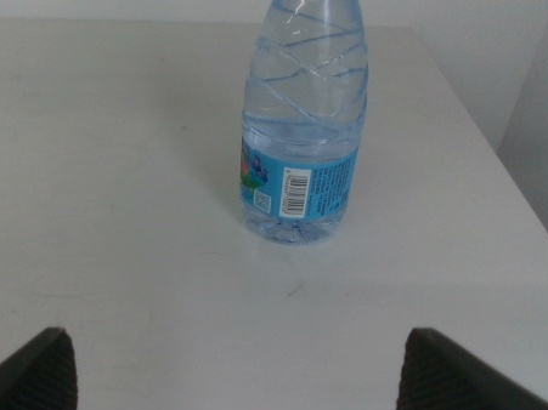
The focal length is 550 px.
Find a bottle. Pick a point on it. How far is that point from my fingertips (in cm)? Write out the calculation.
Where the fingertips would meet: pixel (243, 363), depth ≈ 11.9 cm
Bottle: pixel (305, 85), depth ≈ 25.3 cm
Forward = object depth - fingertip depth = 25.3 - 11.9 = 13.4 cm
Right of the fingertips ≈ 3.6 cm
Down from the fingertips ≈ -9.2 cm
Distance = sqrt(forward^2 + right^2 + down^2) = sqrt(13.4^2 + 3.6^2 + (-9.2)^2) = 16.6 cm
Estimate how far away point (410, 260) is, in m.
0.312
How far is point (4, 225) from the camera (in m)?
0.330
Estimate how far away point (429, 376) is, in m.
0.104
